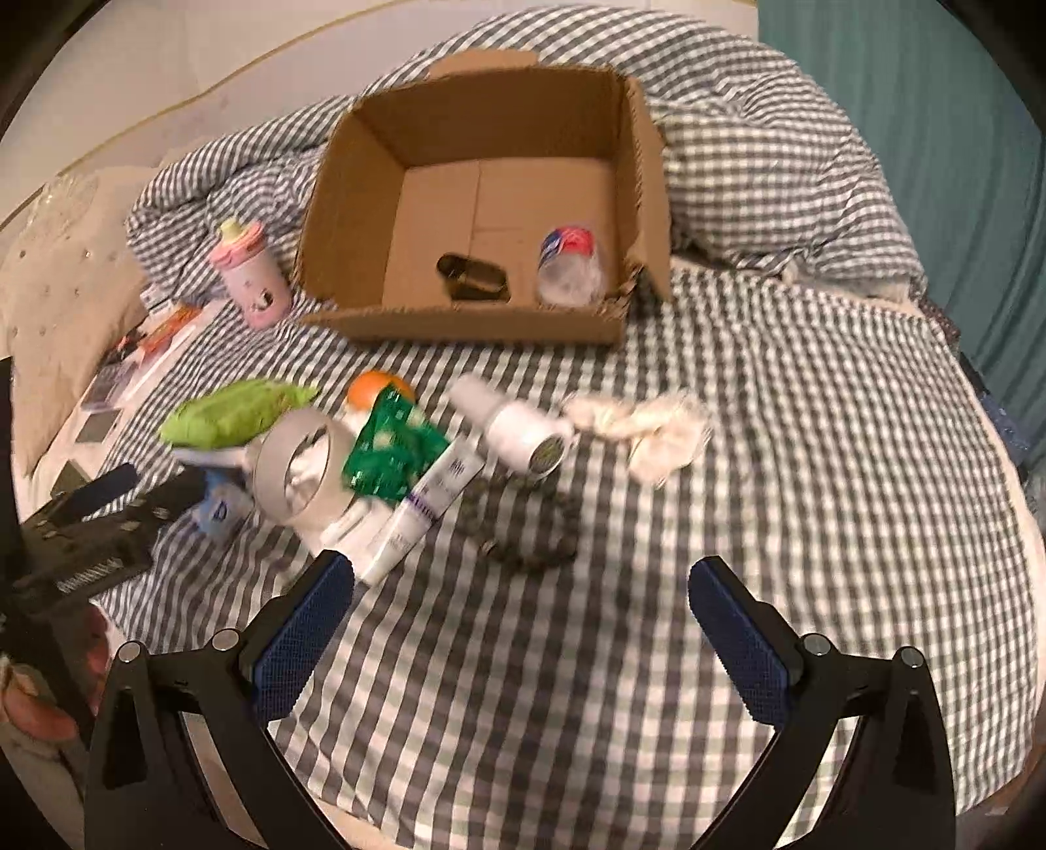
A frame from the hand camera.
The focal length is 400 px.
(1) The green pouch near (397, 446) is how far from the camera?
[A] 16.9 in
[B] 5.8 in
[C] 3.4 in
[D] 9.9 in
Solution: D
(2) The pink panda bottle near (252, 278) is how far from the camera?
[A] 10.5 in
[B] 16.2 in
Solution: B
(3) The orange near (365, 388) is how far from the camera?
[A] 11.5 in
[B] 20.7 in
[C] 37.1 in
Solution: A
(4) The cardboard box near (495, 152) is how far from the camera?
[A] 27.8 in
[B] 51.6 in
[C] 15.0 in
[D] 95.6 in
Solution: C
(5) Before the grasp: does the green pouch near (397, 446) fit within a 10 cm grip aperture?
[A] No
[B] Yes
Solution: B
